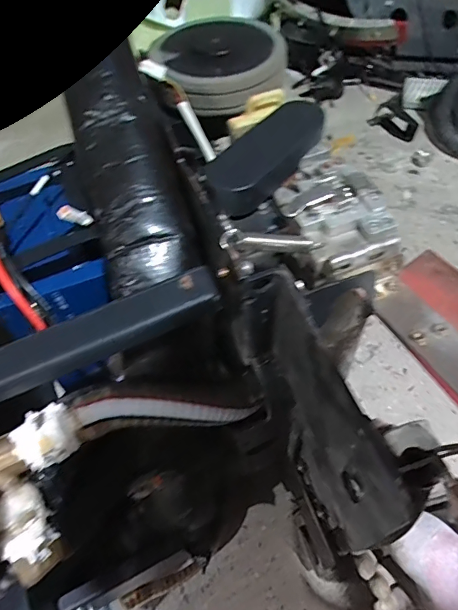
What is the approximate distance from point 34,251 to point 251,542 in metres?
0.436

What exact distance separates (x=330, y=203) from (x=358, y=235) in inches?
1.19

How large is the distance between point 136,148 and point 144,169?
2.0 centimetres

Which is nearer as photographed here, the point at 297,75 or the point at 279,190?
the point at 279,190

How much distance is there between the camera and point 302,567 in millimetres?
543

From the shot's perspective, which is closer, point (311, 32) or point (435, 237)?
point (435, 237)

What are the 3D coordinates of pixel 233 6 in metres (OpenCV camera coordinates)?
(0.012, -0.740, 1.097)

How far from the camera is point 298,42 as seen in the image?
3.436 ft

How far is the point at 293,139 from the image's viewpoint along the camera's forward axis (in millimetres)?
350

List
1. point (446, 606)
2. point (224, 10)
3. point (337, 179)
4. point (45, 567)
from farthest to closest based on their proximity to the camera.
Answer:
point (224, 10), point (446, 606), point (337, 179), point (45, 567)

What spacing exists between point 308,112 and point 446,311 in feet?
0.629

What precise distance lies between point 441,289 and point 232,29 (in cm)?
37.2

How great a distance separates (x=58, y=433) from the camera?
0.272 metres

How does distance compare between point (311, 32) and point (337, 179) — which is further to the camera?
point (311, 32)

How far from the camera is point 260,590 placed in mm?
531

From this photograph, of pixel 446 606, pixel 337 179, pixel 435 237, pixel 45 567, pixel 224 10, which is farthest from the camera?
pixel 224 10

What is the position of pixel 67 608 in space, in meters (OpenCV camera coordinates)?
(-0.134, 0.251, 0.366)

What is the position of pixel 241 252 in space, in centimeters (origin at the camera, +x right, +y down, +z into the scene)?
(0.8, -3.4, 28.9)

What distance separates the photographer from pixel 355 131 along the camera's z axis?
1.005m

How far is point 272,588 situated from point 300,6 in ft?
3.723

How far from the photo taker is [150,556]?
38.8 cm

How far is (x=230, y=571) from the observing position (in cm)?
54.3

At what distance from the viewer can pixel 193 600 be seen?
0.528 metres
